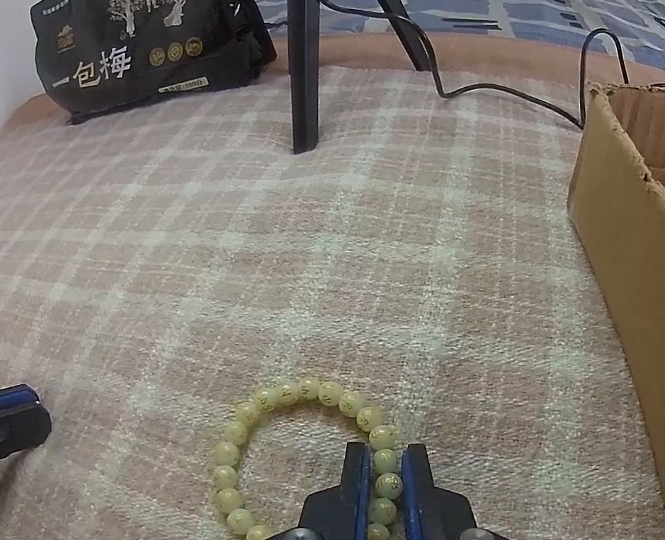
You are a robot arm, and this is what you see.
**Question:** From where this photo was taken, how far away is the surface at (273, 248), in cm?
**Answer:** 18.6

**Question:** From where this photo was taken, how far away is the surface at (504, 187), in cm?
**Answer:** 19.3

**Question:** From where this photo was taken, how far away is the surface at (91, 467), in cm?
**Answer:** 12.9

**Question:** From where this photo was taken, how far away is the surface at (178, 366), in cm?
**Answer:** 15.2

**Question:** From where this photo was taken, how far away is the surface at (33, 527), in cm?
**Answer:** 11.4

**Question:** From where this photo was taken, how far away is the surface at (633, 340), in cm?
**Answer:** 11.4

